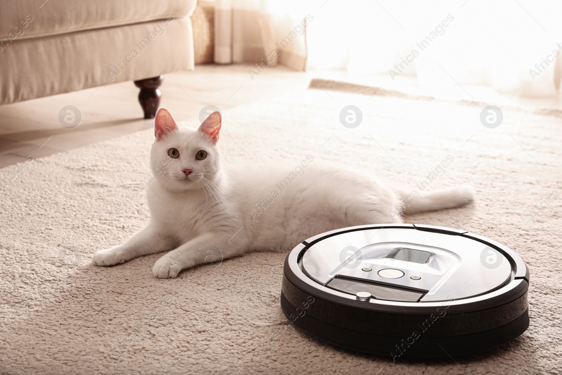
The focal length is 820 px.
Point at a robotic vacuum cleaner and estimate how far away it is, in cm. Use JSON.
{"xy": [406, 289], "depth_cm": 120.3}
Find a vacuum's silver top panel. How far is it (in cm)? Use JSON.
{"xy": [406, 265], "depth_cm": 127.1}
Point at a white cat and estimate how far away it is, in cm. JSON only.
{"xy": [250, 201], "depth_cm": 149.1}
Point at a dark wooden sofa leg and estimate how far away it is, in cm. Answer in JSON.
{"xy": [149, 95], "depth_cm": 236.7}
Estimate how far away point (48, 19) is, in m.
1.949
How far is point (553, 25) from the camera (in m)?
2.568
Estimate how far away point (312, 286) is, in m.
1.212
